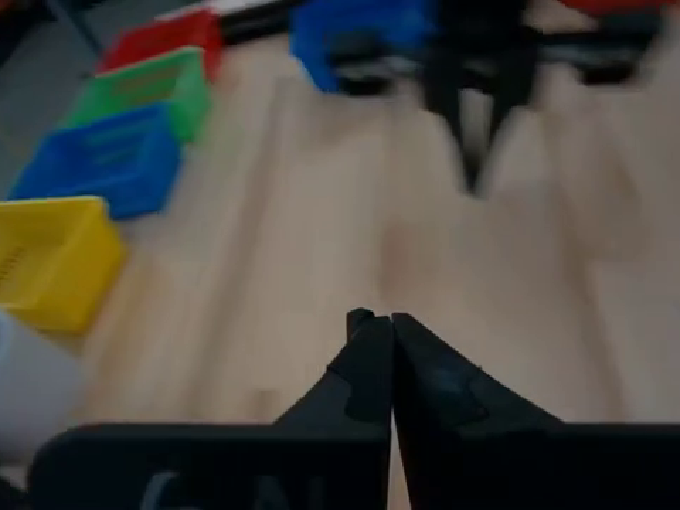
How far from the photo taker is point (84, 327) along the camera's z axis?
0.399 m

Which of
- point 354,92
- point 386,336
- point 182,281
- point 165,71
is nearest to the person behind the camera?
point 386,336

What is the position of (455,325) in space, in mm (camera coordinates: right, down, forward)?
(78, 47, 306)

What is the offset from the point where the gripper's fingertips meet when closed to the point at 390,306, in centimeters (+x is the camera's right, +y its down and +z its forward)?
(2.3, 1.7, 22.0)

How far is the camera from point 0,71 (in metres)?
3.327

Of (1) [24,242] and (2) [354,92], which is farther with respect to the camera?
(1) [24,242]

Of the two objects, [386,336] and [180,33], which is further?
[180,33]

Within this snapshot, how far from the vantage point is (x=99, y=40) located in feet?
9.533

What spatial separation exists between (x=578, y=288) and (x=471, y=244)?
8.0 centimetres

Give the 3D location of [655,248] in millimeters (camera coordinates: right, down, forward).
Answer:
(211, -4, 298)

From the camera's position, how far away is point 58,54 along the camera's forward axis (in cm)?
320.5

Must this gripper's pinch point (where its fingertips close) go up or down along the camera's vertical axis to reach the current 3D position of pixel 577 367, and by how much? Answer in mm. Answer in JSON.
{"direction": "down", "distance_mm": 47}

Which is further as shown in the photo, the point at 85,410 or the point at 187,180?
the point at 187,180

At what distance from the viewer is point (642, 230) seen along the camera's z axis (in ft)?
1.013

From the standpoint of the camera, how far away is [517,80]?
25.2cm

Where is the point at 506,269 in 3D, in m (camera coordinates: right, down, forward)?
(0.118, 0.011, 0.320)

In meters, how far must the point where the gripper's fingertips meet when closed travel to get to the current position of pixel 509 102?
0.201

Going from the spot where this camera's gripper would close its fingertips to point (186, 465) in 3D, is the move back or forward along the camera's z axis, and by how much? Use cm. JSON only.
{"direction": "back", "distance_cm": 7.5}

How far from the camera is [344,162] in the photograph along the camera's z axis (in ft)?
1.448

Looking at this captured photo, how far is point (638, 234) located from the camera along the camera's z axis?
30.8 cm

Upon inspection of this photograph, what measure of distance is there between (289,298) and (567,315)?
19.8 centimetres

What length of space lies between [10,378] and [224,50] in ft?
1.753

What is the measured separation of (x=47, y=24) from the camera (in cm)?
372.1

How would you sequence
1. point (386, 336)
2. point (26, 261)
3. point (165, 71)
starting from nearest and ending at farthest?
point (386, 336) < point (26, 261) < point (165, 71)

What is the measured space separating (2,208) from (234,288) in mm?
254

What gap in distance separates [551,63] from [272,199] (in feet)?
0.865

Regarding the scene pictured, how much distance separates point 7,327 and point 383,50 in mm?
310
